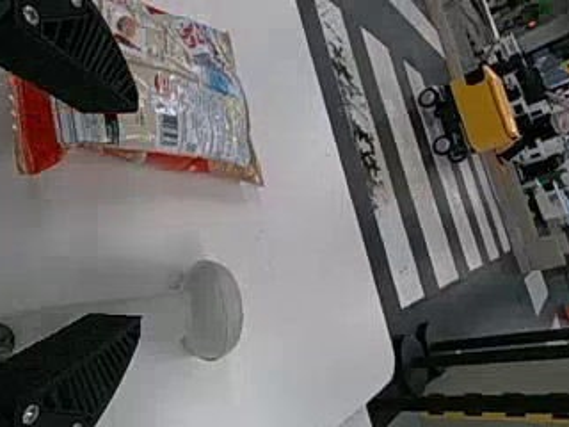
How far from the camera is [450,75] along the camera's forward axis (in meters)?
5.812

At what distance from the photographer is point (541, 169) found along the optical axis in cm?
850.5

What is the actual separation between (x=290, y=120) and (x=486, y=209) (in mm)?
5117

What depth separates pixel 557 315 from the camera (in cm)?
700.8

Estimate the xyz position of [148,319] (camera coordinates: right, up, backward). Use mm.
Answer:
(-100, -77, -281)

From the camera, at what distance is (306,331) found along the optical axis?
41.5cm

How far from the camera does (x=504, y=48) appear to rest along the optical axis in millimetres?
7738

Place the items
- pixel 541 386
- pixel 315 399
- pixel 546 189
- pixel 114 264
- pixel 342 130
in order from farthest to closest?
pixel 546 189 > pixel 342 130 > pixel 541 386 > pixel 315 399 > pixel 114 264

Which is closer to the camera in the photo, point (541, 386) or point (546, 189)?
point (541, 386)

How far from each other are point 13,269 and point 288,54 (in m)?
0.465

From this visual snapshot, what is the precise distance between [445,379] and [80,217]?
2.376 m

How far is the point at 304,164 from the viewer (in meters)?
0.508

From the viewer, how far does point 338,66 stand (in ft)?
8.651

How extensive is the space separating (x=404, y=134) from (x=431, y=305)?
1.453m

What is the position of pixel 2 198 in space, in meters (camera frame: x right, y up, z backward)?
(-0.172, 0.009, -0.232)

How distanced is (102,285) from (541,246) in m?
6.586

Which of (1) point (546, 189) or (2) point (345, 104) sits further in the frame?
(1) point (546, 189)

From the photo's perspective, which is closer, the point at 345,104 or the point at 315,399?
the point at 315,399

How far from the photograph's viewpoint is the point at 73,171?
27.0 centimetres

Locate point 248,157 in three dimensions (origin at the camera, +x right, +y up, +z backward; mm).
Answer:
(-35, 54, -369)

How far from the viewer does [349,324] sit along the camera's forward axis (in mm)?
481

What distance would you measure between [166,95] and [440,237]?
3255 millimetres

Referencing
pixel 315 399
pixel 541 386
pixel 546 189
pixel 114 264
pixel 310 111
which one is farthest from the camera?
pixel 546 189
